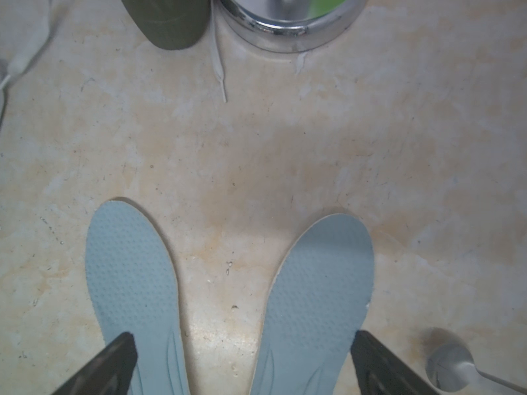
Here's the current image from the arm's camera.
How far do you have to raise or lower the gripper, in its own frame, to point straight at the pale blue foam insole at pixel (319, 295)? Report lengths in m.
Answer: down 0.063
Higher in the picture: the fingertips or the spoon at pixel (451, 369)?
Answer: the fingertips
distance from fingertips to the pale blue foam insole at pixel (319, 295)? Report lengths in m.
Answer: 0.121
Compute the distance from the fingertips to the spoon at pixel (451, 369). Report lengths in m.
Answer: 0.191
